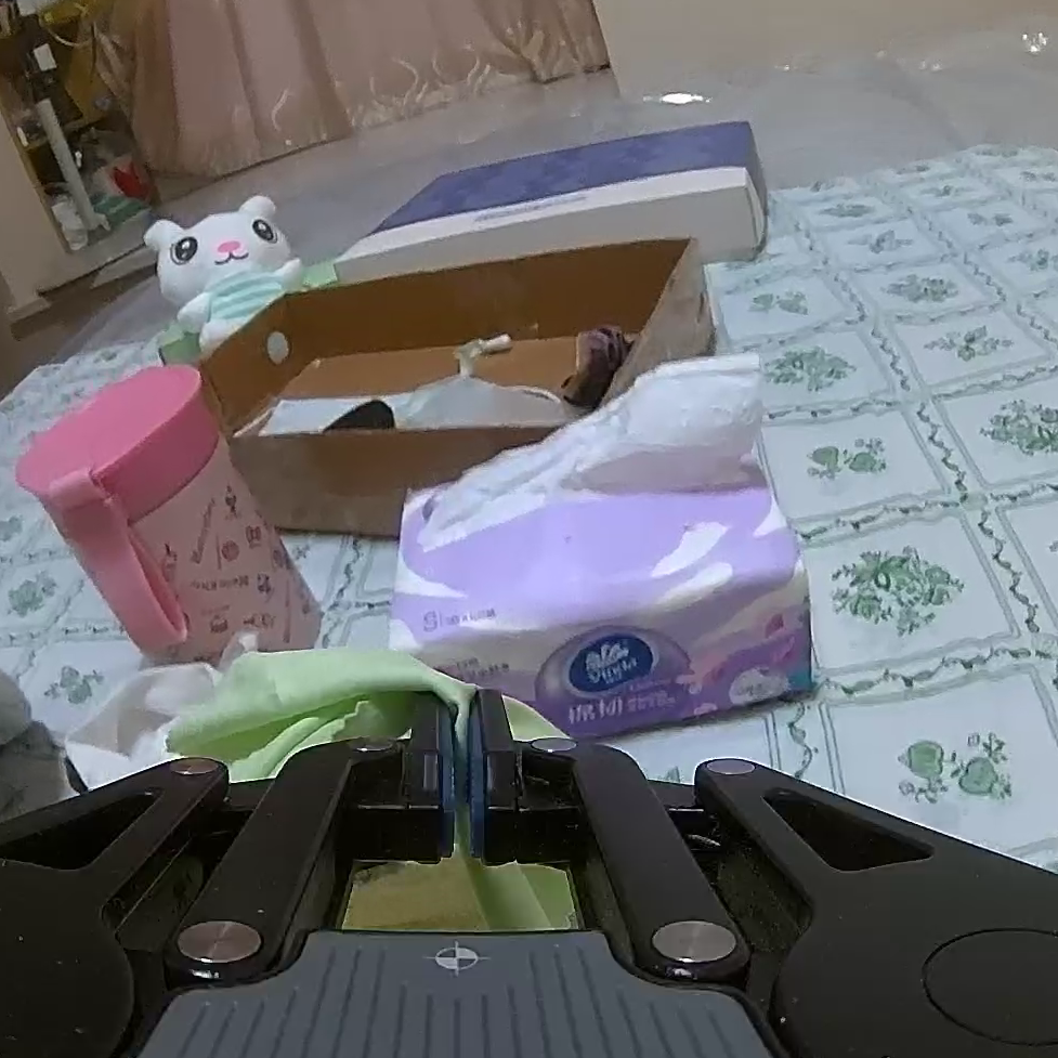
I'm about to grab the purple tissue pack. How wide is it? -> 13.2 centimeters, roughly.
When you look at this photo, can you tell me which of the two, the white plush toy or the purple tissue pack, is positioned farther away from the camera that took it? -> The white plush toy is further.
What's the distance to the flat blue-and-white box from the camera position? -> About 60.5 centimeters.
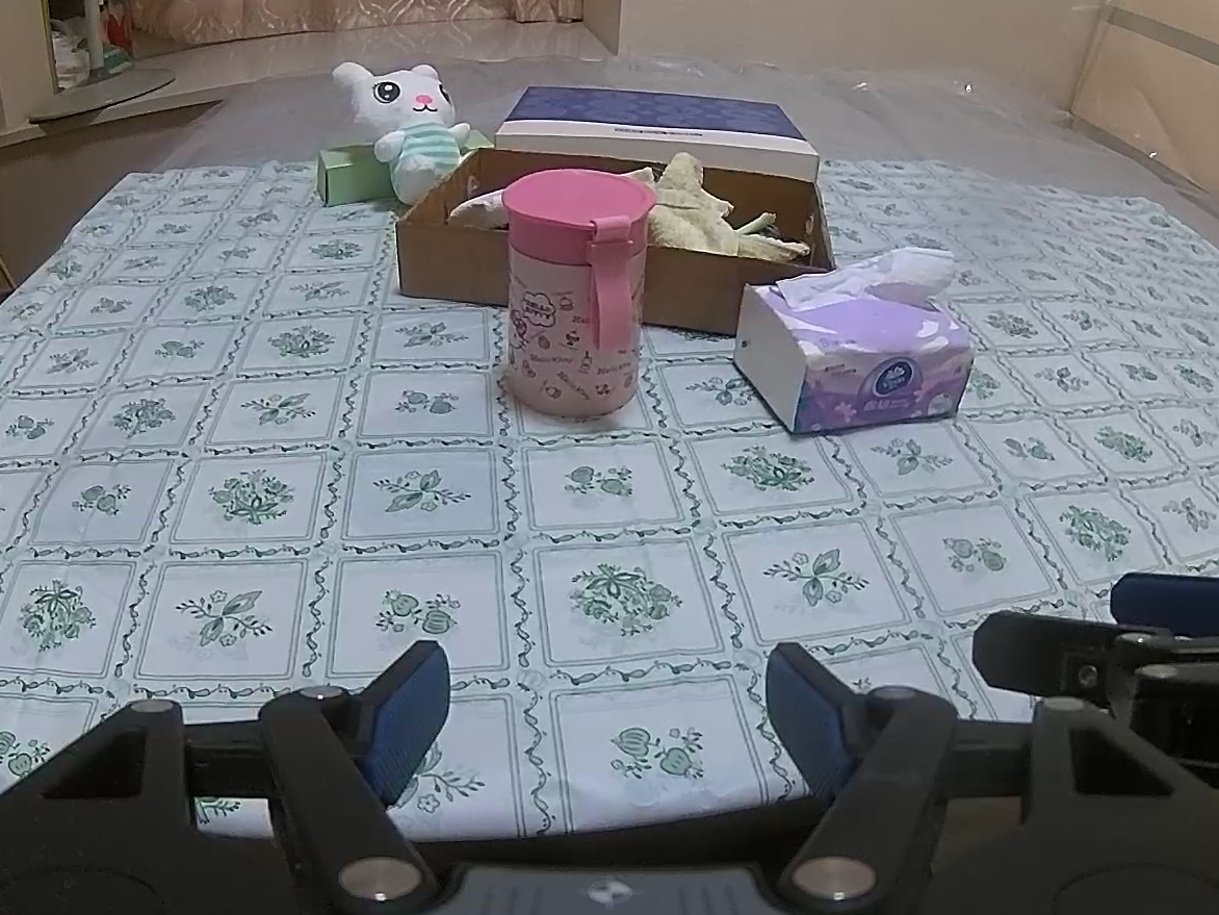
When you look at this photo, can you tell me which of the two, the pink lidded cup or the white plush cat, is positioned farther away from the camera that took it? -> The white plush cat is further.
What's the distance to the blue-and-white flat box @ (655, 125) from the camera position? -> About 84.5 centimeters.
